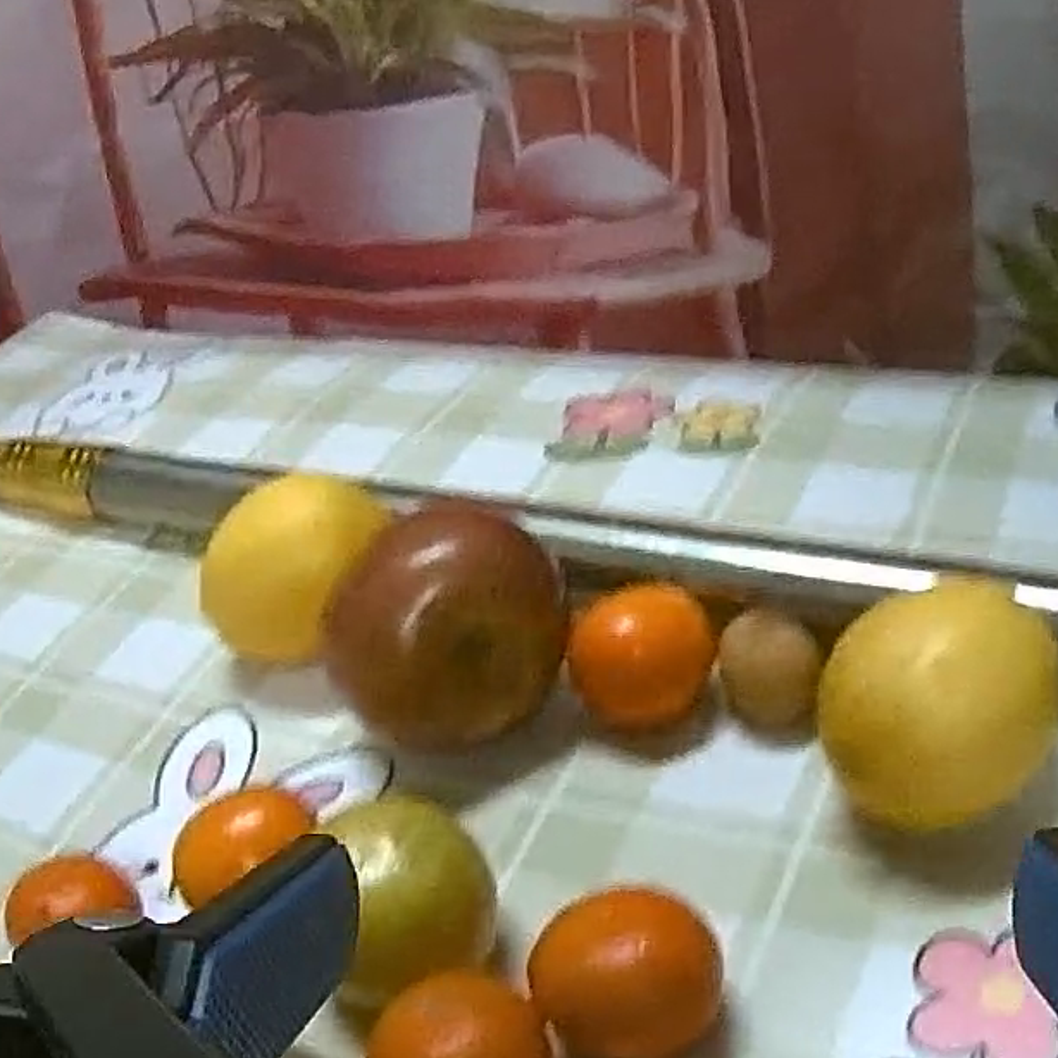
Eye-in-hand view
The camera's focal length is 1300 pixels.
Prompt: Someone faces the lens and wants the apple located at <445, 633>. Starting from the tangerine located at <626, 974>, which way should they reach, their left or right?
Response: Right

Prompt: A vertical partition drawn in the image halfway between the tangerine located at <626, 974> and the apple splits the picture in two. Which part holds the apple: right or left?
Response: Left

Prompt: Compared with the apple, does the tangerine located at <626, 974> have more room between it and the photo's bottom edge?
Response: No

